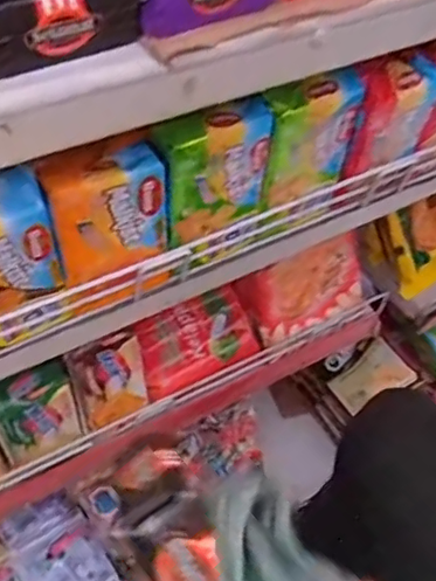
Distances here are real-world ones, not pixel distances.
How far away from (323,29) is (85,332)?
0.275 metres

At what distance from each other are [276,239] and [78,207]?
191 millimetres

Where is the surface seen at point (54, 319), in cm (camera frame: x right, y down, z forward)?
(-11.9, 2.2, 47.4)

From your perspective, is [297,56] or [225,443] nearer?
[297,56]

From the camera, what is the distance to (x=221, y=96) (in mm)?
372

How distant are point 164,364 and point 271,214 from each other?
24.3 cm

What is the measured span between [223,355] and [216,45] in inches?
16.07

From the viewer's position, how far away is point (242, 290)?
727mm

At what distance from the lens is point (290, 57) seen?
1.261 ft

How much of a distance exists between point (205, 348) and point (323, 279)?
0.526ft

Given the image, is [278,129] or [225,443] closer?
[278,129]

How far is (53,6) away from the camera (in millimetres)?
313

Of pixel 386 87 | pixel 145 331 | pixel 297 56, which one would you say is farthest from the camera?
pixel 145 331

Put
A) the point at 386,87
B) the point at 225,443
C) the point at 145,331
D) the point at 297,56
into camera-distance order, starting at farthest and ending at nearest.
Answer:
the point at 225,443 > the point at 145,331 > the point at 386,87 > the point at 297,56

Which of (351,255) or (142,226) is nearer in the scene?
(142,226)

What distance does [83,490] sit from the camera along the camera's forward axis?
2.684ft

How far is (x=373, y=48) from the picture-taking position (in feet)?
1.339

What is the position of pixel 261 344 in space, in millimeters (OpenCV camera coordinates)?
(49, 62, 753)

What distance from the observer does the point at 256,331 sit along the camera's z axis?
0.746 m

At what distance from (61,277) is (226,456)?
0.523 m

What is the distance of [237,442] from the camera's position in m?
0.907

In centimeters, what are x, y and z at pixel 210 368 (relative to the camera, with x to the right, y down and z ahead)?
(-0.8, 8.6, 71.0)

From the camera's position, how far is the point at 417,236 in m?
0.833
